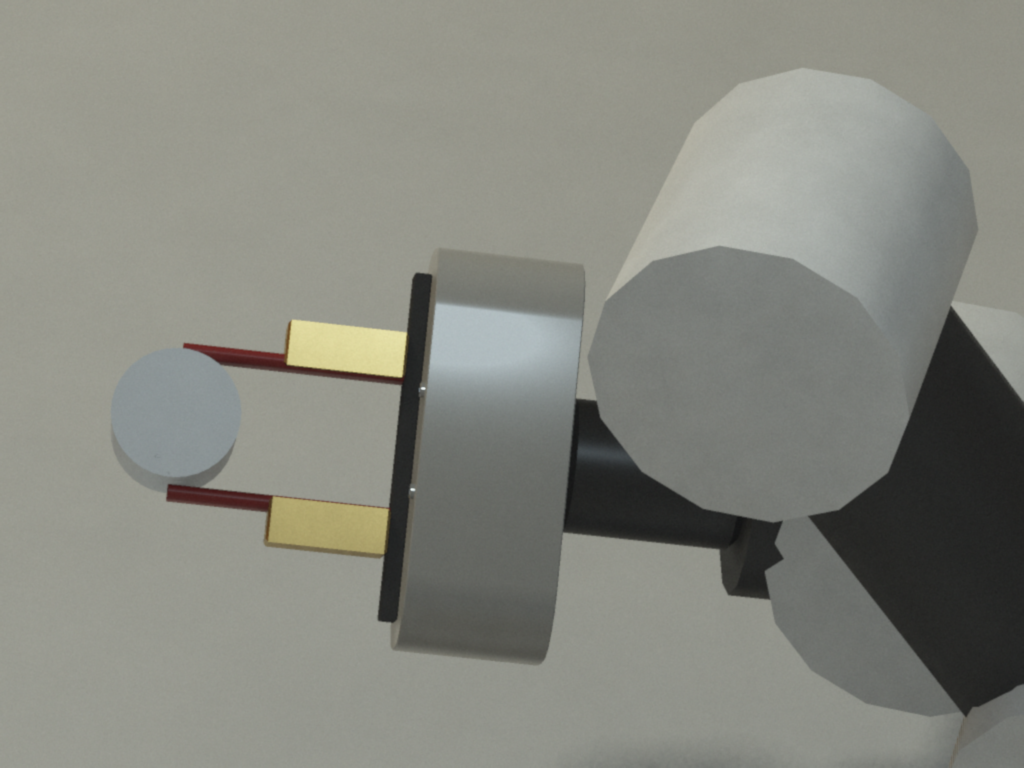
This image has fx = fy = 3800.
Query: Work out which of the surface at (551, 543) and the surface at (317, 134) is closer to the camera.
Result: The surface at (551, 543).
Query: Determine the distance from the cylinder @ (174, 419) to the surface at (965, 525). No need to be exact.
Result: 0.3 m.
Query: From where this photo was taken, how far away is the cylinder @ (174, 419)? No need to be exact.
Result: 1.2 m.
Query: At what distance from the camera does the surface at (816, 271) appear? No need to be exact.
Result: 1.1 m.
